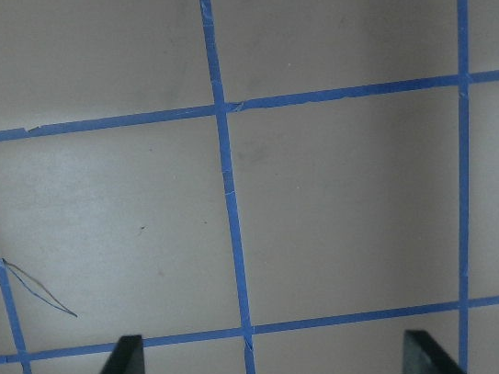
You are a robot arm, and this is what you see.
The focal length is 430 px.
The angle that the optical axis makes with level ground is 78°.
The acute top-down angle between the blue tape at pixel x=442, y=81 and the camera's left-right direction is 6°.
